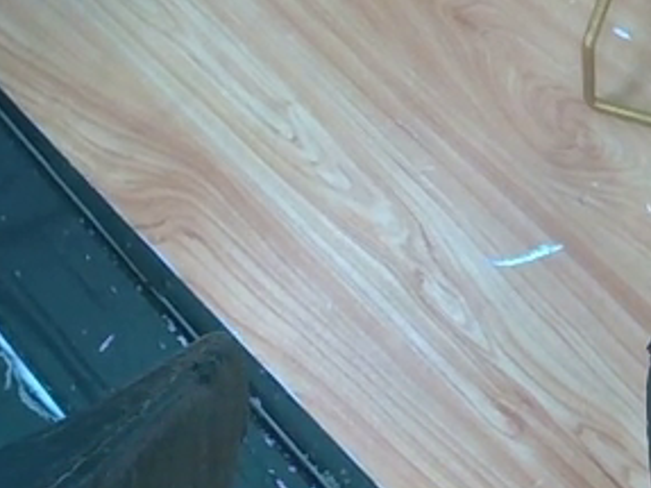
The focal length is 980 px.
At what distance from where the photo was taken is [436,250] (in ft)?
1.360

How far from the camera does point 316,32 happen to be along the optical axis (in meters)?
0.454

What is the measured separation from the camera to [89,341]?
1.500 ft

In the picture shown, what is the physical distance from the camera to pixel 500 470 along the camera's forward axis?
0.387 metres

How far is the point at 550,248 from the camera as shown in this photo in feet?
1.309

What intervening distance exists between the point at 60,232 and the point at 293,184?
0.114m

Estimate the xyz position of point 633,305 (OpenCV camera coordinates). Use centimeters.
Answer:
(12.6, 2.5, 38.3)

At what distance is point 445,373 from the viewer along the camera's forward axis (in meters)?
0.402

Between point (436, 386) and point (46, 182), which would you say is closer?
point (436, 386)

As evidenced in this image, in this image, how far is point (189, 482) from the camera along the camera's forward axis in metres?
0.127

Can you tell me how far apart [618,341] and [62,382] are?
0.810ft

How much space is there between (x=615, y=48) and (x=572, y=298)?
0.111 meters

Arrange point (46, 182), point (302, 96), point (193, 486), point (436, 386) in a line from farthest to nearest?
point (46, 182)
point (302, 96)
point (436, 386)
point (193, 486)

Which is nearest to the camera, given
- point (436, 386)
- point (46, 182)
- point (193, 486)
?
point (193, 486)

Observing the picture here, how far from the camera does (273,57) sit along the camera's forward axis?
1.505ft

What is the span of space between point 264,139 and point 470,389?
0.148 m

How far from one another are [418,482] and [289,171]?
148 mm

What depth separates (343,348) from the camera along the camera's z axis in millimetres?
419

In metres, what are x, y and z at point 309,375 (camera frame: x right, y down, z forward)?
(-0.005, 0.056, 0.422)

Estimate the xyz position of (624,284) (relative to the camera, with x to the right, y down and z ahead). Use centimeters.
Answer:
(12.3, 1.7, 38.6)

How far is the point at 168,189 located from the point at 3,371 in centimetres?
11.0

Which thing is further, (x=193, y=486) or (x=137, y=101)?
(x=137, y=101)
